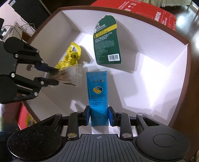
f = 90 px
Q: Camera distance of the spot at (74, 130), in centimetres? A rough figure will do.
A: 6 cm
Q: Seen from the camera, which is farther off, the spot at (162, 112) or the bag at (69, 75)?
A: The bag at (69, 75)
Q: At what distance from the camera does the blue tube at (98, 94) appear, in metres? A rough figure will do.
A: 0.15 m
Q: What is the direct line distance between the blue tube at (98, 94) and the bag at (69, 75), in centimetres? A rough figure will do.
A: 8 cm
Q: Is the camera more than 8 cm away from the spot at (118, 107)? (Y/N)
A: Y
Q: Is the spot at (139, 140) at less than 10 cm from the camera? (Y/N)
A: Y
